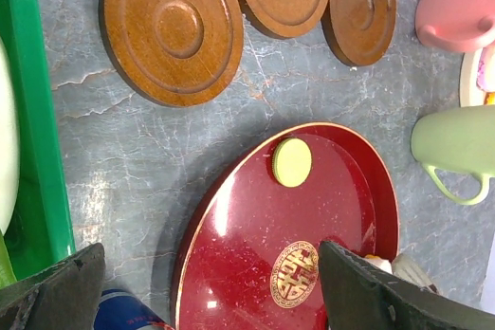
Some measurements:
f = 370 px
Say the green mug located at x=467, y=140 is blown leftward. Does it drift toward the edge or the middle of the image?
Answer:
the middle
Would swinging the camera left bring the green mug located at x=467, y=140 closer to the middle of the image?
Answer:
no
